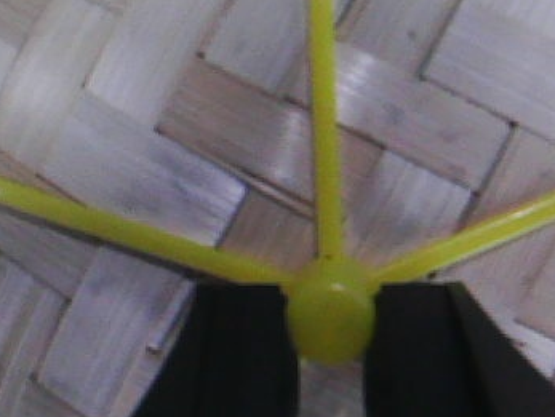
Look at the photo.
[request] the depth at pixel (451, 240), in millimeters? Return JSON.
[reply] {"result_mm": 131}
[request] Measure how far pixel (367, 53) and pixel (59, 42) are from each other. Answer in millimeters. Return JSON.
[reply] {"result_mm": 54}
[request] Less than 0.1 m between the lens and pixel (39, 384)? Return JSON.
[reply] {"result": false}
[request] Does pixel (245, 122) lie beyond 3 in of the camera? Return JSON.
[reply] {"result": true}
